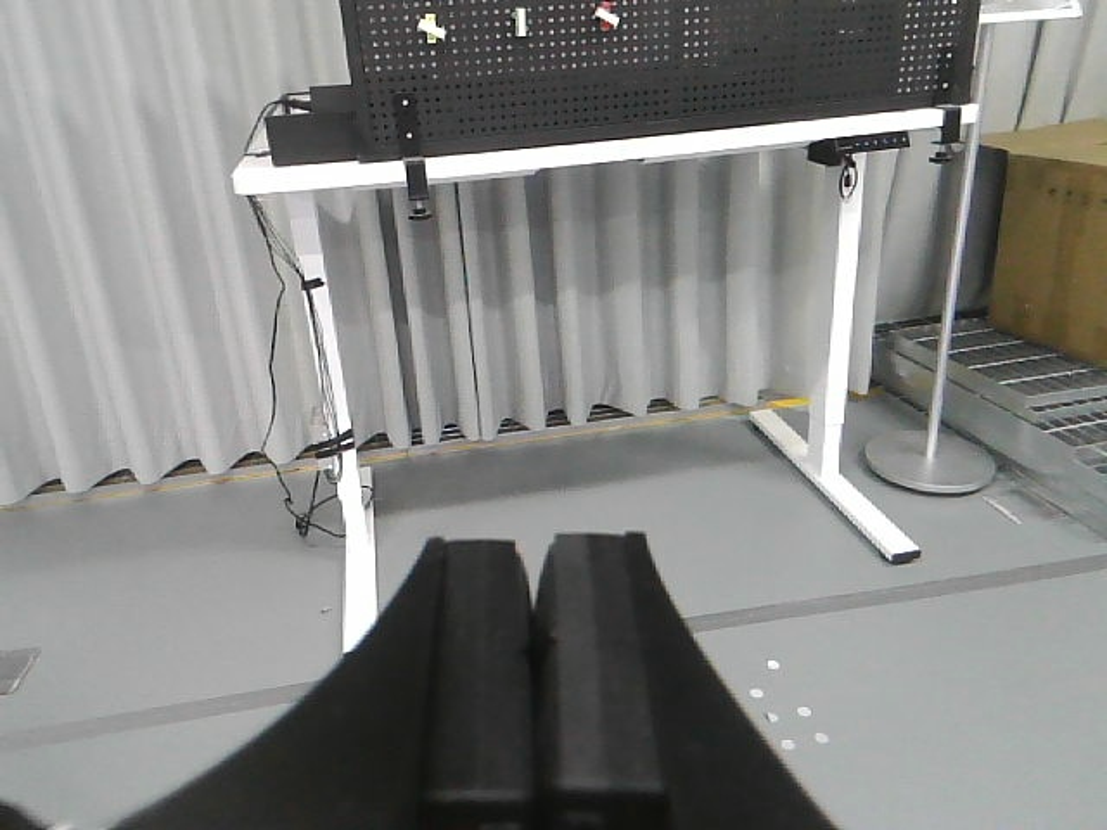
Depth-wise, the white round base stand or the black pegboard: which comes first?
The black pegboard
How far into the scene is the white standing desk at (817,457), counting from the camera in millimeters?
About 1923 mm
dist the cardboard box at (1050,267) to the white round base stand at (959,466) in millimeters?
About 528 mm
